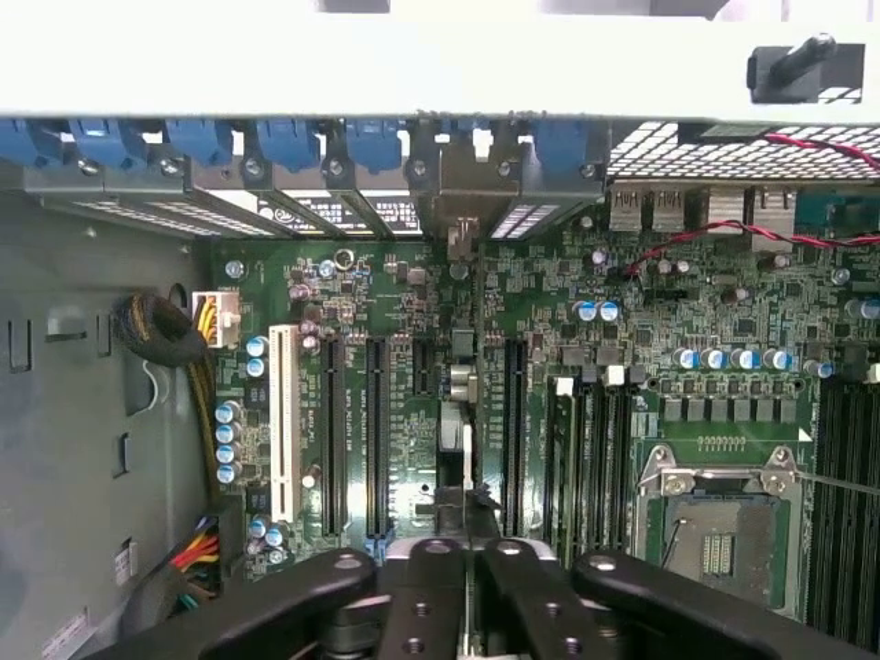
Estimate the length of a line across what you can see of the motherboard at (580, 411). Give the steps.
Actual size ≈ 27.6 cm
Opposite edges: (218, 384), (821, 430)
Size in pixels = √((821 − 218)² + (430 − 384)²) = 605 px
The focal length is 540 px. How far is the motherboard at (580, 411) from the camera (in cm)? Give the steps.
Depth = focal length × actual size / size in pixels = 540 × 27.6 / 605 = 24.6 cm
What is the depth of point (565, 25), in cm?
8.9
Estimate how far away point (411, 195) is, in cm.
14.0
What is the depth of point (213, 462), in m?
0.246
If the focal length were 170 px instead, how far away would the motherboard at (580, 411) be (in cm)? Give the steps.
Depth = focal length × actual size / size in pixels = 170 × 27.6 / 605 = 7.8 cm
